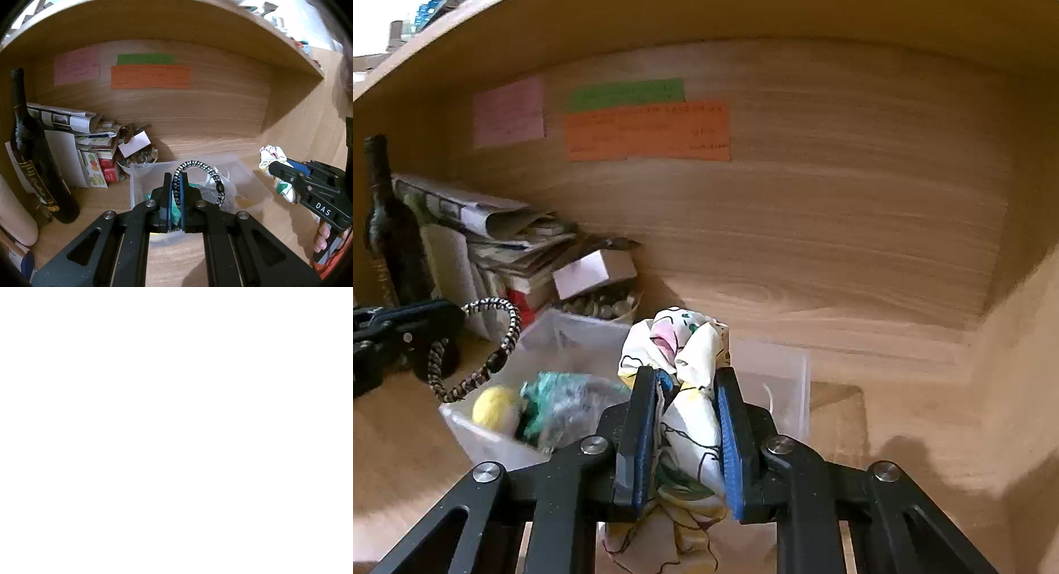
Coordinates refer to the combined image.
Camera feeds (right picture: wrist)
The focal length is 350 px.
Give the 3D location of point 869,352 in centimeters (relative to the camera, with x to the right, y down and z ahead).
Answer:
(18.1, 7.0, 35.1)

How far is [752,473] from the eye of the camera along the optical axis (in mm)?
71

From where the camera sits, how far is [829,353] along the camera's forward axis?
36.0 cm

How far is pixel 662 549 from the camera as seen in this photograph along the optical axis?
0.08 m

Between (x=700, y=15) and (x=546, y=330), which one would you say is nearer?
(x=700, y=15)

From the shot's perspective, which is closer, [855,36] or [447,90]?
[855,36]

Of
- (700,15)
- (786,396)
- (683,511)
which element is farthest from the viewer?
(786,396)

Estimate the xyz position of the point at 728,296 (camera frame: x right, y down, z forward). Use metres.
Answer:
(0.024, 0.011, 0.373)

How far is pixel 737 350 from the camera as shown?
26.7 cm

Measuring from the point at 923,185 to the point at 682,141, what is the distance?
23.4 cm

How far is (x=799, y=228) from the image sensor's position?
0.32 meters

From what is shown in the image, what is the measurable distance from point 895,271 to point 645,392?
0.30 m

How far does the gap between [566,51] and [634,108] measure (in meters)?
0.09

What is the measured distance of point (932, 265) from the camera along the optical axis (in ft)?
0.97

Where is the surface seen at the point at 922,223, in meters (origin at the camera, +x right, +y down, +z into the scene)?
(0.208, -0.061, 0.284)

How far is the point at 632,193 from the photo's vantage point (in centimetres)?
35.2

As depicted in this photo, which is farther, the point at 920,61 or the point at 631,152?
the point at 631,152

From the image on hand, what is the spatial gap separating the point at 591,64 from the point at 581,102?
0.146 ft

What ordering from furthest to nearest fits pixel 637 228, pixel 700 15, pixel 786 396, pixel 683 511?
1. pixel 637 228
2. pixel 786 396
3. pixel 700 15
4. pixel 683 511

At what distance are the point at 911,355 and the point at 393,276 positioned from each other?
21.51 inches

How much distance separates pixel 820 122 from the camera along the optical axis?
0.28 m

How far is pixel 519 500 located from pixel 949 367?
40.8 cm

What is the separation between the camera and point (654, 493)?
0.09 m
